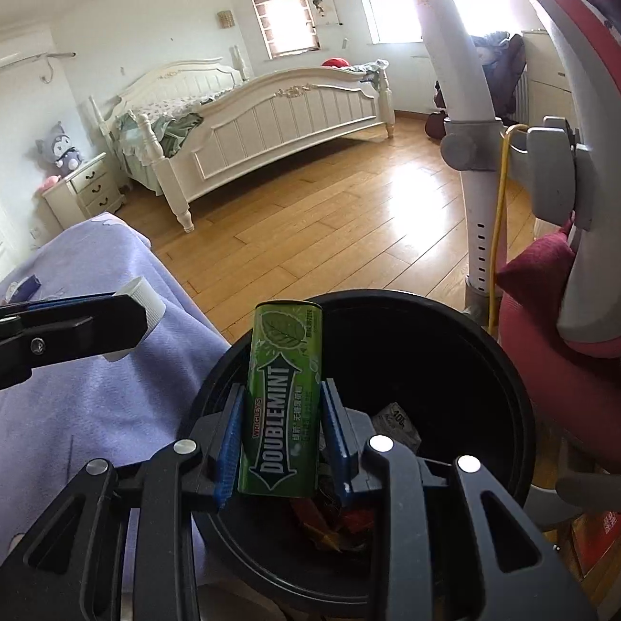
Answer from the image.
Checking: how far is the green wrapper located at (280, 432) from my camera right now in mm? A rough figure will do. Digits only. 105
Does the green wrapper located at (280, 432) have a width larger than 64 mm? no
